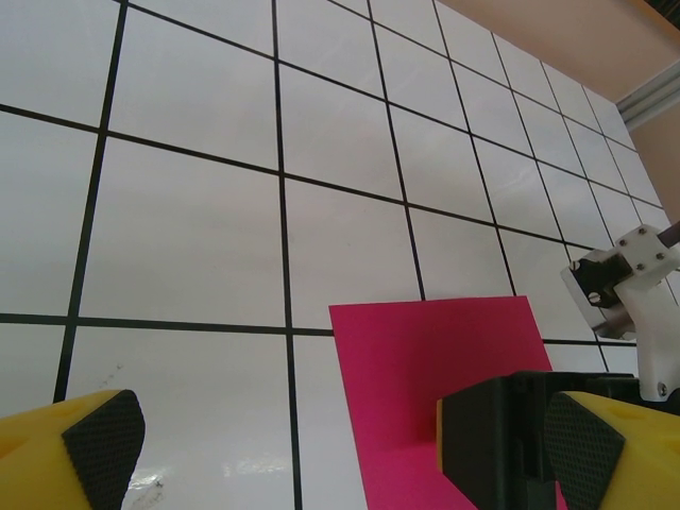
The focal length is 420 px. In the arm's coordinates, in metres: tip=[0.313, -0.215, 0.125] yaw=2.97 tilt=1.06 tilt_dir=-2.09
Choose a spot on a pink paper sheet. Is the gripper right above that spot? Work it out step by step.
Pink paper sheet: pixel (407, 355)
Spot straight below the gripper: (202, 446)
Gap right in the image ≈ 0.116 m
Gap up in the image ≈ 0.056 m
Image right, in the arm's axes = (cos(yaw), sin(yaw)) = (cos(2.97), sin(2.97)) = (-0.985, 0.171)
Image up, in the arm's axes = (-sin(yaw), cos(yaw)) = (-0.171, -0.985)
Move = gap right * image right + gap up * image up = 0.116 * (-0.985, 0.171) + 0.056 * (-0.171, -0.985) = (-0.124, -0.035) m
New position = tip + move = (0.313, -0.215) + (-0.124, -0.035) = (0.189, -0.250) m
Length of the move = sqrt((-0.124)^2 + (-0.035)^2) = 0.129 m
Lined up (within 0.02 m)? 0.129 >= 0.02, so no
